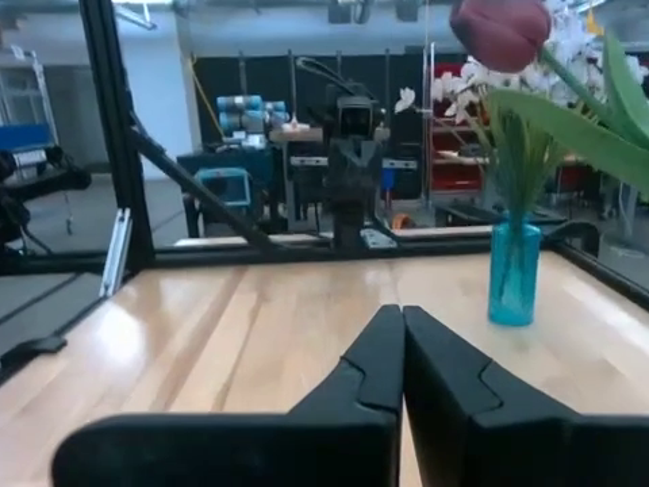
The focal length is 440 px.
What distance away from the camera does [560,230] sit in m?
0.737

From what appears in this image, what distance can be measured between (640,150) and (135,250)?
2.415ft

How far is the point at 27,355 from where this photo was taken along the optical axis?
509mm

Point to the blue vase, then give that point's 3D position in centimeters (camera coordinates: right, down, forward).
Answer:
(514, 275), at (22.0, 3.7, 48.6)

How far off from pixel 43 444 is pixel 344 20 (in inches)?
188.56

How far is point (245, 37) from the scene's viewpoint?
4.693 metres

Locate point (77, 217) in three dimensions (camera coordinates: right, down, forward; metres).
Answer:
(-2.463, -0.265, 4.590)

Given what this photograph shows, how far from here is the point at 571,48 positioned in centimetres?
36.5

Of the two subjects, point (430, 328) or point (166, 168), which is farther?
point (166, 168)

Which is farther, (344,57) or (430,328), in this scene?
(344,57)

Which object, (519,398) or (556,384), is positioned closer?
(519,398)

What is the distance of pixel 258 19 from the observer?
4.625 metres

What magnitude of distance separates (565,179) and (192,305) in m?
4.385

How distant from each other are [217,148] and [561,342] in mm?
2691

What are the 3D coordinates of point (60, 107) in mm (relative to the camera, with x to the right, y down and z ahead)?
(-2663, -1378, 4643)

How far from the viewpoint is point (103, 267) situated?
0.768 m

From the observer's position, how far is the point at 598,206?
4017 millimetres

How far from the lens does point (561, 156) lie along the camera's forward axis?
0.435 meters
